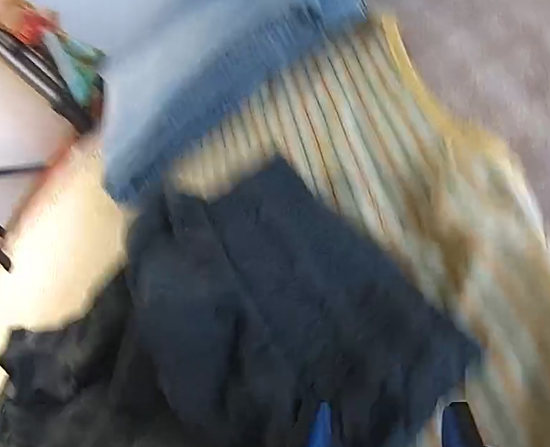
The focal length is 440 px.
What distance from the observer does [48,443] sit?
30.0cm

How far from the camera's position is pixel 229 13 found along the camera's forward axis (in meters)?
0.332

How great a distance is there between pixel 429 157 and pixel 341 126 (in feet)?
0.206

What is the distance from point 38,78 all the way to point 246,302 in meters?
0.452

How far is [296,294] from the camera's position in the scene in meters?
0.187

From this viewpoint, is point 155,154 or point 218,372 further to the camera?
point 155,154

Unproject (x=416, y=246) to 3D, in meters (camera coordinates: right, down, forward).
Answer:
(0.062, 0.010, 0.188)

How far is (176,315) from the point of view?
0.200 m

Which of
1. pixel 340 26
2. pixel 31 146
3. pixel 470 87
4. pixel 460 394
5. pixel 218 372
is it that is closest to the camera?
pixel 460 394

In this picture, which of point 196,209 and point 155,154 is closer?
point 196,209

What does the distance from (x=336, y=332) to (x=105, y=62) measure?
507 mm

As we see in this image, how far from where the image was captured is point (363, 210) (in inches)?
8.47

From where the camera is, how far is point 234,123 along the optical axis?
12.53 inches

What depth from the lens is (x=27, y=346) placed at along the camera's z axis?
352 mm

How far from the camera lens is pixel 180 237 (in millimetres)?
228

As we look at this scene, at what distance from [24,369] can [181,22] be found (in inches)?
13.44

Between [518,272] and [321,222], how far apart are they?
9.0 cm

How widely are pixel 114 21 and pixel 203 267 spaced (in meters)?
0.460

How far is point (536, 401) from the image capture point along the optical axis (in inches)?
5.09

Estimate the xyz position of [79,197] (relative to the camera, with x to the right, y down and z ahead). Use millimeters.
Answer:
(-217, -36, 454)

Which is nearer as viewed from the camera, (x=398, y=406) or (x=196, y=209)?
(x=398, y=406)

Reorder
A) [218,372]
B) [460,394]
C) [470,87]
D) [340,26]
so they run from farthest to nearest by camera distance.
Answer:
[340,26] > [470,87] > [218,372] > [460,394]

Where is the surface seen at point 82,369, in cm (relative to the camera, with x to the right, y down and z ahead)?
(-14.4, 9.6, 28.6)
